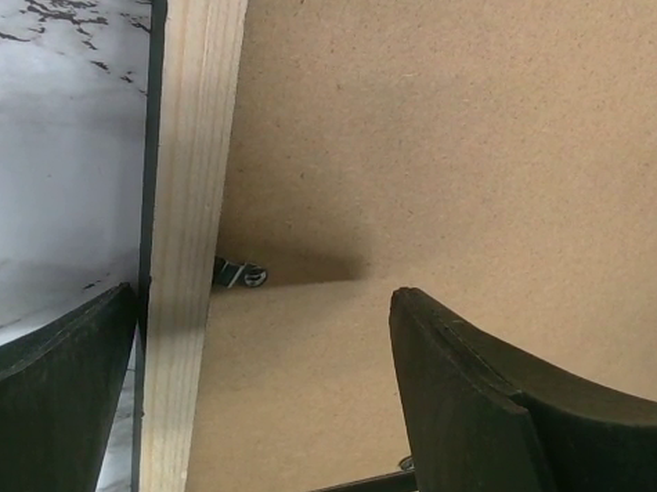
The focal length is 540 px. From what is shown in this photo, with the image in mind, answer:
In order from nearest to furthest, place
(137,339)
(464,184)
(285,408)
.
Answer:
(137,339) → (464,184) → (285,408)

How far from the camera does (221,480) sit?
206mm

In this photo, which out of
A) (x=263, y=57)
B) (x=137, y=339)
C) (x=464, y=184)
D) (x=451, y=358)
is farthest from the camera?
(x=464, y=184)

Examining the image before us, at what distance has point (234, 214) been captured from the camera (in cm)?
14.4

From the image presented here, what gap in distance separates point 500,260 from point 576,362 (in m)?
0.094

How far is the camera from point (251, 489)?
21.7cm

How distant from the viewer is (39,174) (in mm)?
120

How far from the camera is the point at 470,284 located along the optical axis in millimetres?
198

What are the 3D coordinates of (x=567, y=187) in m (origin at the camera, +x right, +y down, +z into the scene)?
(0.081, -0.020, 0.190)

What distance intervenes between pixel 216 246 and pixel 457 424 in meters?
0.079

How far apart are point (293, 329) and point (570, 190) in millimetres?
106

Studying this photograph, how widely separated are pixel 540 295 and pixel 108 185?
0.547 ft

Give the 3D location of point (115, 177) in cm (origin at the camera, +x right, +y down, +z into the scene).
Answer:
(-5.2, -1.7, 12.7)

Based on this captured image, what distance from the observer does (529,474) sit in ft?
0.229

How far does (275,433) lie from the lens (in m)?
0.203

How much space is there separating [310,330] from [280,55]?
9.1 cm

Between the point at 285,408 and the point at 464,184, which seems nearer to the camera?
the point at 464,184

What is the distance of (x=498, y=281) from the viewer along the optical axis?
0.203 metres

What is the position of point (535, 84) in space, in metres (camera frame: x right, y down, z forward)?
(0.060, -0.047, 0.161)

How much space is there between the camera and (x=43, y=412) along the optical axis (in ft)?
0.295

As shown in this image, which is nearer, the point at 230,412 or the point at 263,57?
the point at 263,57

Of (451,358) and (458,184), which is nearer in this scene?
(451,358)

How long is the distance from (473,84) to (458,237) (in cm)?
5.2
